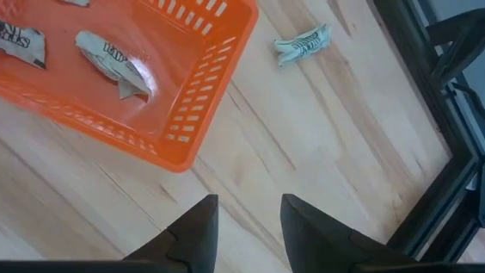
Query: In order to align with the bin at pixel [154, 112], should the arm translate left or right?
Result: left
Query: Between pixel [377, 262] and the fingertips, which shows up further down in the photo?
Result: pixel [377, 262]
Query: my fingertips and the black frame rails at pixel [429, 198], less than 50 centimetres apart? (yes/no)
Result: yes
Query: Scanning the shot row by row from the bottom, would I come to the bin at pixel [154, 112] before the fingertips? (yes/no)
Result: no
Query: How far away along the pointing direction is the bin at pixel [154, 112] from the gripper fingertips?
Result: 10.5 centimetres
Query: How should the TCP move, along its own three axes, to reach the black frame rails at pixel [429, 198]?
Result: 21.5 centimetres to the right, 9.4 centimetres down and 17.4 centimetres forward
